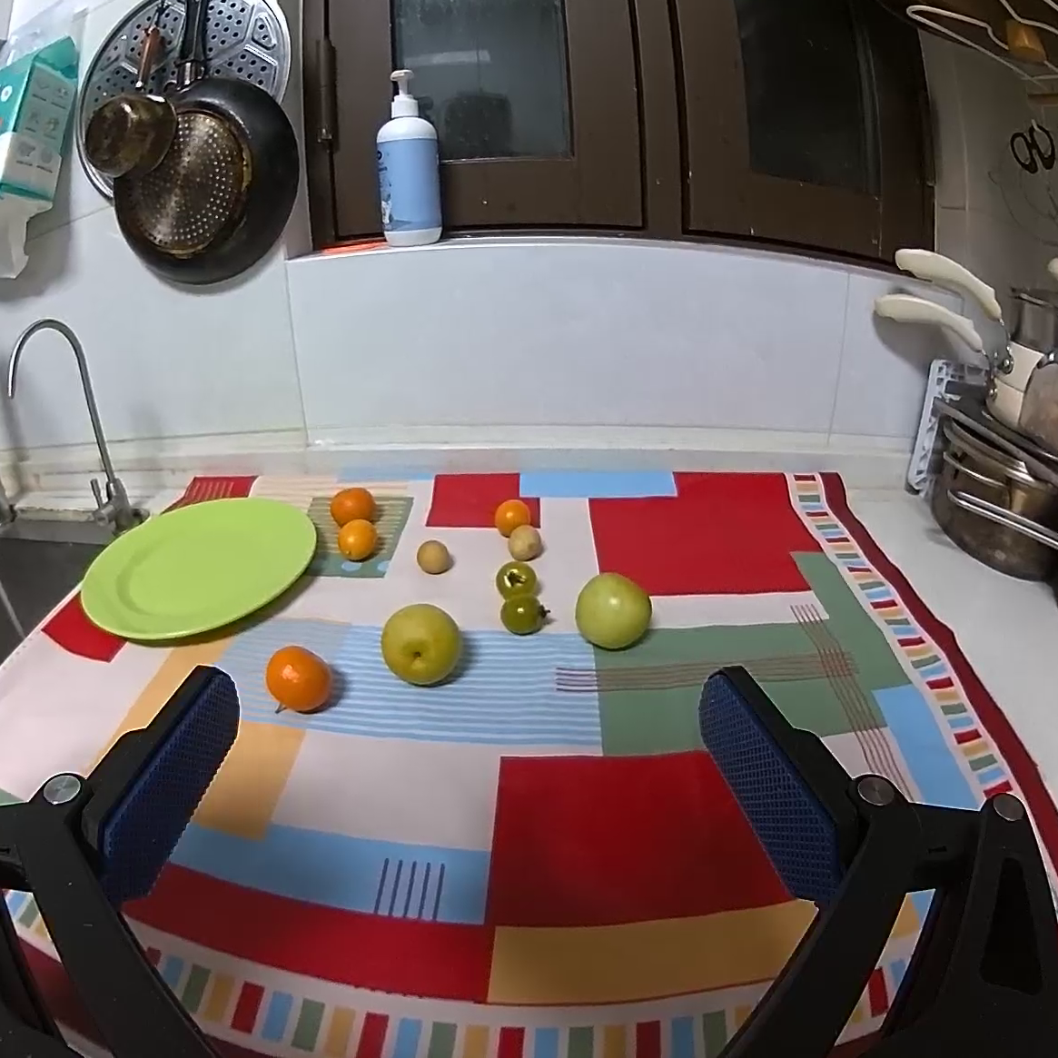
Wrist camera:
Euclidean the pale green apple near [612, 609]–the soap bottle near [410, 178] (m)	0.43
the pale green apple near [612, 609] width (m)	0.05
width of the yellow-green apple near [421, 643] (m)	0.05
estimated 3D distance, the yellow-green apple near [421, 643] to the empty green plate near [201, 568] (m)	0.25
